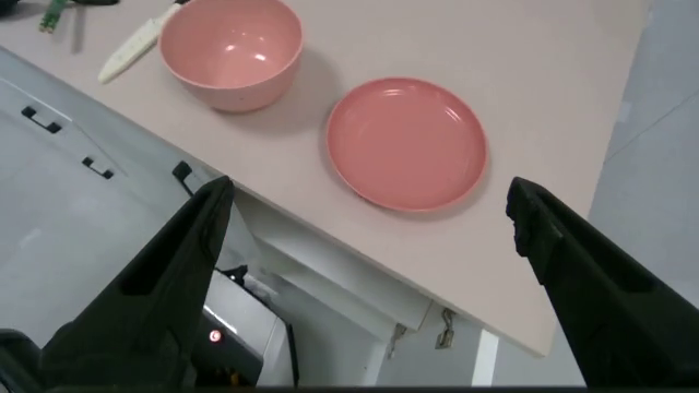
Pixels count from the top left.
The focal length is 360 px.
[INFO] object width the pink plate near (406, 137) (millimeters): 166
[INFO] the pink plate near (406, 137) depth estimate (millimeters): 400
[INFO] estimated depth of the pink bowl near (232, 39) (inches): 16.3
